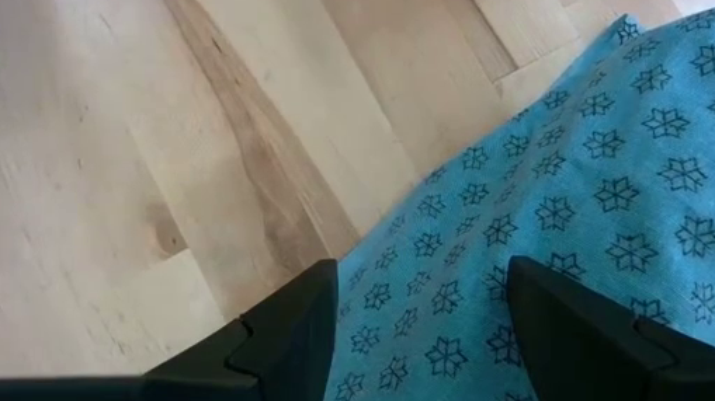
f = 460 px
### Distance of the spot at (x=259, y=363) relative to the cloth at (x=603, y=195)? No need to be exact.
~9 centimetres

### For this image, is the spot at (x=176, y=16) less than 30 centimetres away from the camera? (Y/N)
Y

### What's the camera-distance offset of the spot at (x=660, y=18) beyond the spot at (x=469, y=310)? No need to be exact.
~8 centimetres

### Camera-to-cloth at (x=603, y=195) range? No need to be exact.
~11 centimetres

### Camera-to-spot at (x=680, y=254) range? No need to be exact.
~10 centimetres

